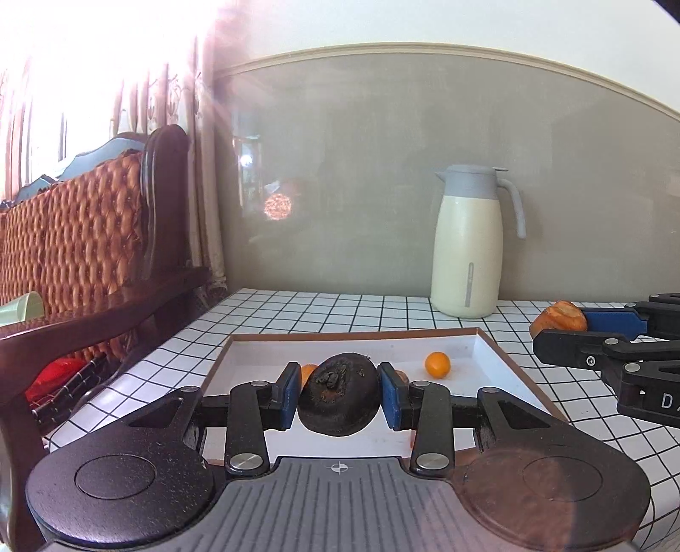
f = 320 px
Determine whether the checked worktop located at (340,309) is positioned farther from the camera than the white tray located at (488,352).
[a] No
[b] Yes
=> [b]
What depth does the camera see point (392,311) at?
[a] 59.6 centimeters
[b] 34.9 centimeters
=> [a]
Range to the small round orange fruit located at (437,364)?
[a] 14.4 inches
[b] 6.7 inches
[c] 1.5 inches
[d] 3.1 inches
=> [a]
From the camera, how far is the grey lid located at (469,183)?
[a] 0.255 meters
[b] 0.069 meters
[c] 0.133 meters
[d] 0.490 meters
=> [d]
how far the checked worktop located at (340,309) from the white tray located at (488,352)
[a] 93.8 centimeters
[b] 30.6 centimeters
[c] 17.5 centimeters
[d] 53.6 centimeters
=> [b]
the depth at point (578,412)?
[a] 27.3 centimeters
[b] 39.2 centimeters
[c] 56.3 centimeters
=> [a]
